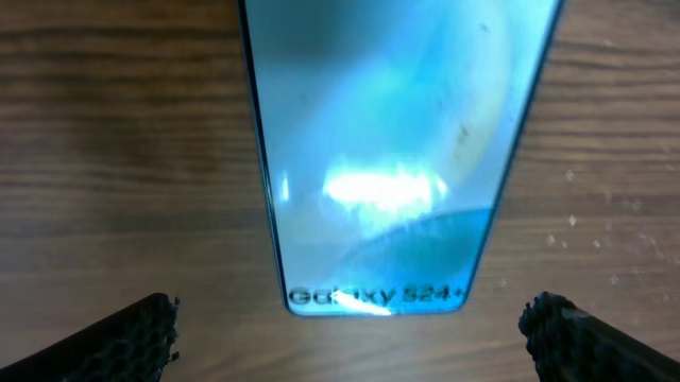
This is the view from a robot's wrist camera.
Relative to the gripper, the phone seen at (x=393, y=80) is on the right.
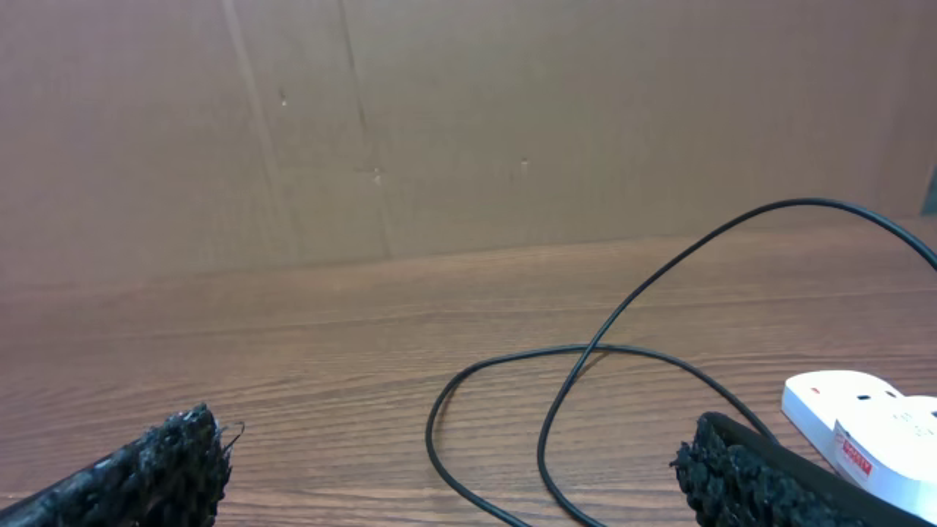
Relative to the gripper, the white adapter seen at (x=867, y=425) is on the right.
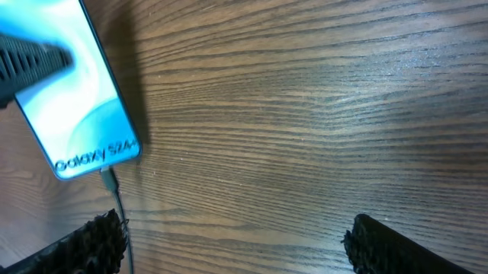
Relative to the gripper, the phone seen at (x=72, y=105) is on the left.
